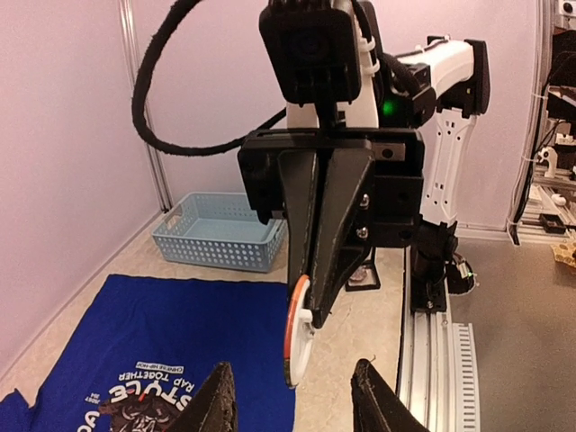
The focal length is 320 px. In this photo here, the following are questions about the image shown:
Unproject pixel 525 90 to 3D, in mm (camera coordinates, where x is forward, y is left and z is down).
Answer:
(530, -524, -280)

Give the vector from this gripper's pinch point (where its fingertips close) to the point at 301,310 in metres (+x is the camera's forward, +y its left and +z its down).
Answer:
(0.015, -0.003, -0.017)

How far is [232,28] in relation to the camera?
658 millimetres

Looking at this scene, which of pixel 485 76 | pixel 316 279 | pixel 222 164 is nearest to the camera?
pixel 316 279

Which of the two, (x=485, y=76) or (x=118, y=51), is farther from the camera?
(x=118, y=51)

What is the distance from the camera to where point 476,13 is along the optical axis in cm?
48.8

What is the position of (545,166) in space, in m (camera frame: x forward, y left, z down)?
(0.908, -0.960, -0.189)

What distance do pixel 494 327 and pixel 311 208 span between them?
531 mm

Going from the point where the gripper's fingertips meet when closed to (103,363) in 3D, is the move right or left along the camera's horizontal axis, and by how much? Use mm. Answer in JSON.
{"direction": "left", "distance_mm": 337}

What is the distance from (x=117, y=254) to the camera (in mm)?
782

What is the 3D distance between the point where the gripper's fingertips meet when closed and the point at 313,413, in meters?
0.38

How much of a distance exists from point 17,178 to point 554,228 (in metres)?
1.32

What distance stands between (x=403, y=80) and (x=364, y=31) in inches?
4.60

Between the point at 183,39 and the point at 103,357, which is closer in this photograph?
the point at 103,357

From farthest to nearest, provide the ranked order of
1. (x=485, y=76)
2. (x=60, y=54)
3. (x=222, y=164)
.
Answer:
1. (x=222, y=164)
2. (x=60, y=54)
3. (x=485, y=76)

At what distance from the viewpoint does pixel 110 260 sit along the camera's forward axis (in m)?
0.76

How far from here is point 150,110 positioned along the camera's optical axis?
84.4 cm

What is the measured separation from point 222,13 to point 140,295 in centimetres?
67.6

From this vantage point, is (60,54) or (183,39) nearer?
(60,54)

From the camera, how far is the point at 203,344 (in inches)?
20.03

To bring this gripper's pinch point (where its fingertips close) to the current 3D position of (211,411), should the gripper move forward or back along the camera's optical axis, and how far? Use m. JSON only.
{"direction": "back", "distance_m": 0.029}

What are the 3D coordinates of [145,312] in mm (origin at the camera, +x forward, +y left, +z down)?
(579, 290, 194)

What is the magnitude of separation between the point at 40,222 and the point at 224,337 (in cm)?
47.8

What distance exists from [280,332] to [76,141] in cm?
63.2

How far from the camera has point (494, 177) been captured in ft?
2.16

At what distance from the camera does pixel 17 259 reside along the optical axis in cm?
49.2

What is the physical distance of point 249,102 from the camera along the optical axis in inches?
29.56
